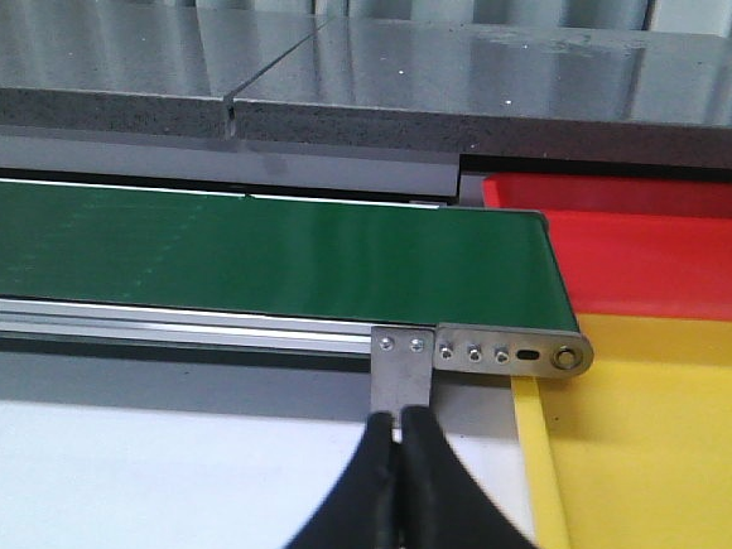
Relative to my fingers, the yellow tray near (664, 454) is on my right.
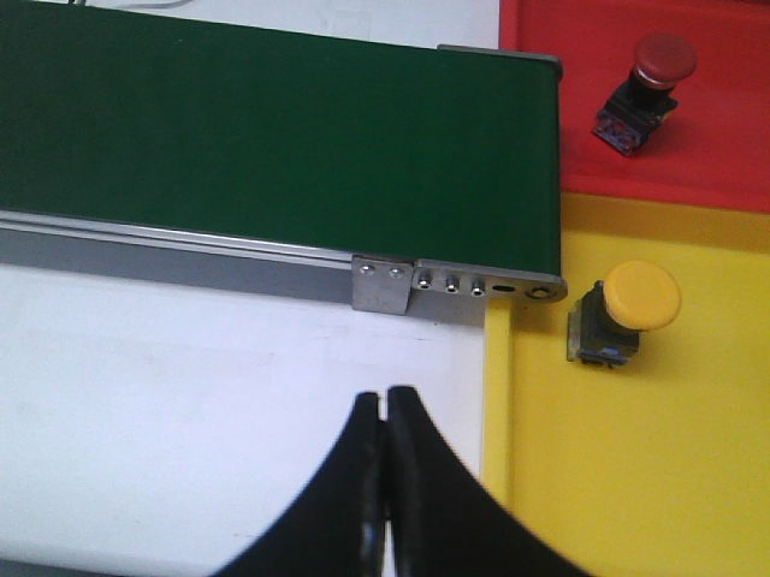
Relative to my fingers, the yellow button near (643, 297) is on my right.
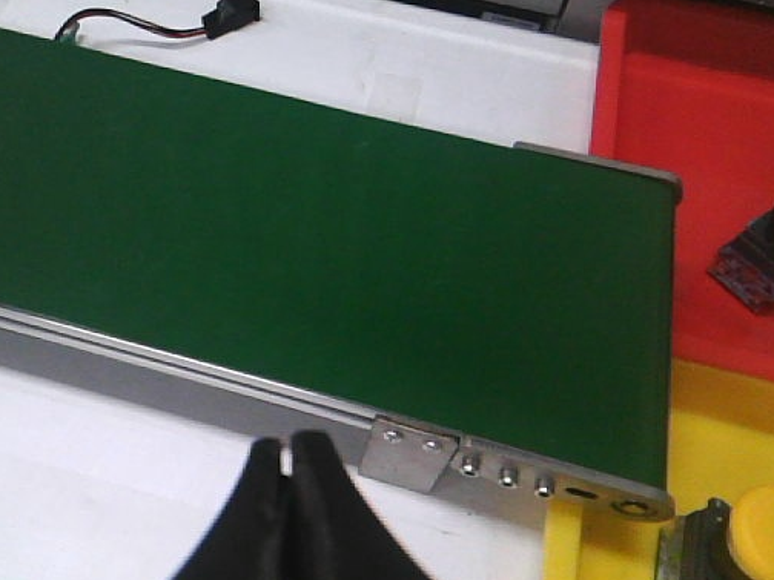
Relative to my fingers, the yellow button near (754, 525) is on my right.
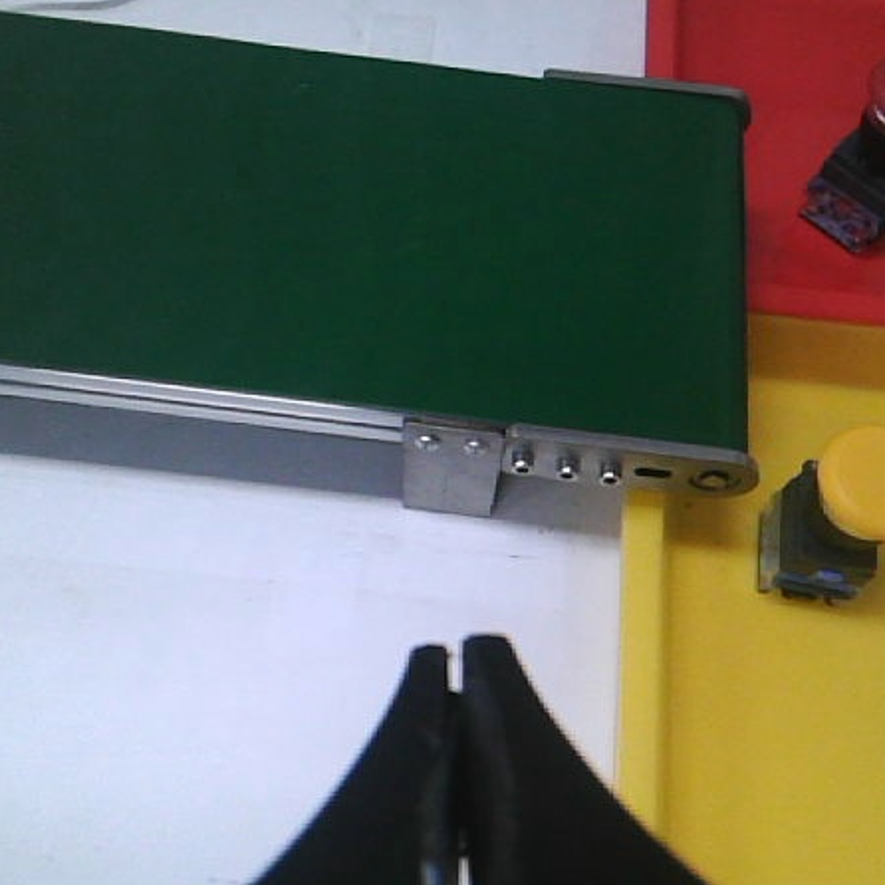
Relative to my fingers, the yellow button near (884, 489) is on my right.
